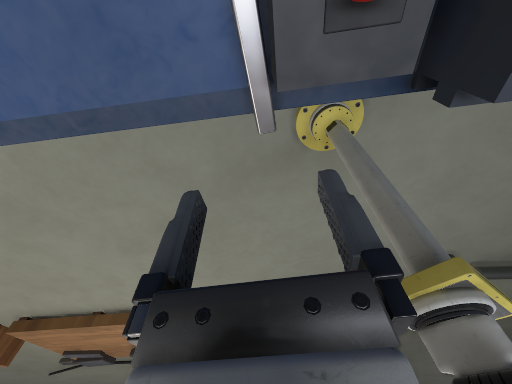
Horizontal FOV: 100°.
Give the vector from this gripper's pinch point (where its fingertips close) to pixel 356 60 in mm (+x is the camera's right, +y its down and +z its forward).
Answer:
(98, -130, 86)

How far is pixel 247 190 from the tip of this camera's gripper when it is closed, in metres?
1.410

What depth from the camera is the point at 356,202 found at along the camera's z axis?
98mm

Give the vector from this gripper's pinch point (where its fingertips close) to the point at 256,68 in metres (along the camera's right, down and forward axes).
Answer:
(-0.001, -0.156, 0.145)

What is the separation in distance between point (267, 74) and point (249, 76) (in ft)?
0.077

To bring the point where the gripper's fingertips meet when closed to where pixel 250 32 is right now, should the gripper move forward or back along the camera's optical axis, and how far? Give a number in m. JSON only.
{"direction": "forward", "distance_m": 0.121}

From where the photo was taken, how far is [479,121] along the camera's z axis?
123.9cm

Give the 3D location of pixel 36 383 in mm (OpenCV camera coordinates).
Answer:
(-5751, 5017, 5691)

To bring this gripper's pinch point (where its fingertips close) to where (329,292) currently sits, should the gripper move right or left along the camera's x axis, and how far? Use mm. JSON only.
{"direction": "right", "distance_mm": 19}

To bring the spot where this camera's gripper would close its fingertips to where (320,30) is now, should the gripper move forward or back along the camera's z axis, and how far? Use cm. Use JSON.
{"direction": "forward", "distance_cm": 6.9}

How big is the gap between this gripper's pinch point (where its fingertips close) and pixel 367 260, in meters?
0.070

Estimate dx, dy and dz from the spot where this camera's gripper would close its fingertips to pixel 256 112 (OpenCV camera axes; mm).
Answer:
(-1, -114, 182)

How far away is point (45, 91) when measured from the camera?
0.303m

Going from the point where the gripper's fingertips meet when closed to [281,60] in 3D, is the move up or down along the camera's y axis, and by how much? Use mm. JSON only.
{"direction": "up", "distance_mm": 129}

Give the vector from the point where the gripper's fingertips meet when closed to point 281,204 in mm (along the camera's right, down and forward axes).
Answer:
(190, 95, 1505)

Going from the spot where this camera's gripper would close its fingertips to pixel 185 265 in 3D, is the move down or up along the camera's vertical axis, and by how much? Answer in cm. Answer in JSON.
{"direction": "down", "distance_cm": 3.3}

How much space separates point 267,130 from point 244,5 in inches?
5.79

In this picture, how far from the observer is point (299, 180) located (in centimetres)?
149.0

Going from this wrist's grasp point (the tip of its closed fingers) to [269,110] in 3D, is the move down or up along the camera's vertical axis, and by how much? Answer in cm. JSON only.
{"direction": "up", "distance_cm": 11.6}
